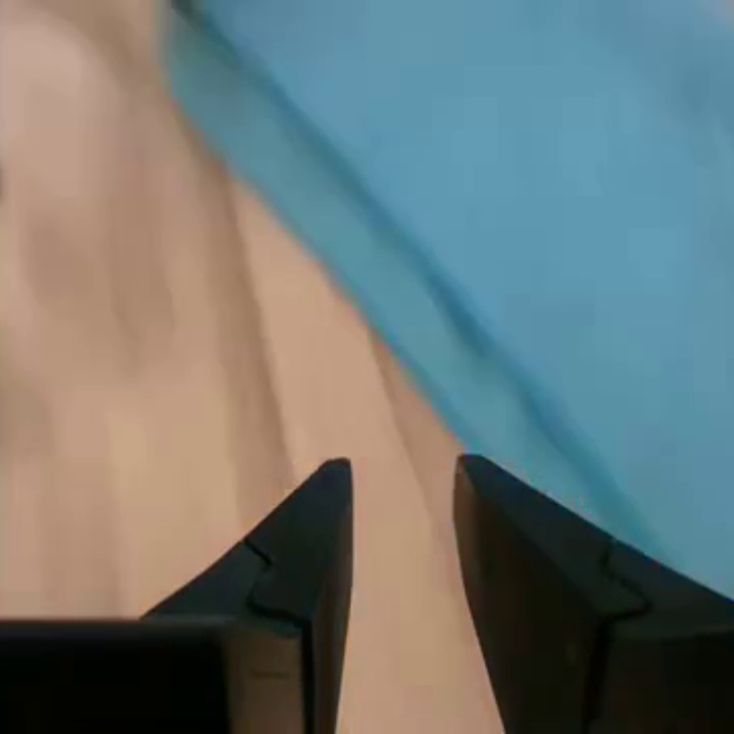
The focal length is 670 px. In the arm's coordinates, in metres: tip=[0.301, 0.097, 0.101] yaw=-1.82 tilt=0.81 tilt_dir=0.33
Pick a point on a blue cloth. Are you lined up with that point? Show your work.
Blue cloth: pixel (645, 227)
Where the gripper would land if lowered straight down: (557, 525)
Gap right in the picture ≈ 0.037 m
Gap up in the picture ≈ 0.094 m
Picture right, in the arm's axes = (cos(yaw), sin(yaw)) = (cos(-1.82), sin(-1.82)) = (-0.247, -0.969)
Picture up, in the arm's axes = (-sin(yaw), cos(yaw)) = (0.969, -0.247)
Move = gap right × picture right + gap up × picture up = 0.037 × (-0.247, -0.969) + 0.094 × (0.969, -0.247) = (0.082, -0.059) m
New position = tip + move = (0.301, 0.097) + (0.082, -0.059) = (0.383, 0.038) m
Length of the move = √(0.082² + (-0.059)²) = 0.101 m
Lined up (within 0.02 m)? 0.101 ≥ 0.02, so no
